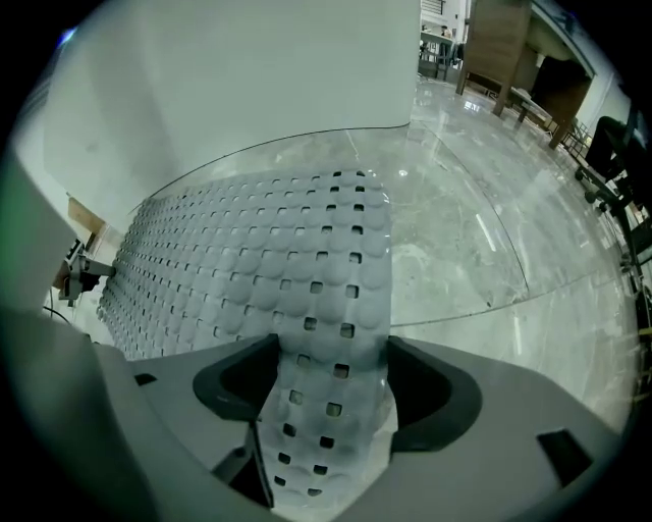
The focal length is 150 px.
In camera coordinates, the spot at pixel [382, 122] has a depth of 20.8 centimeters.
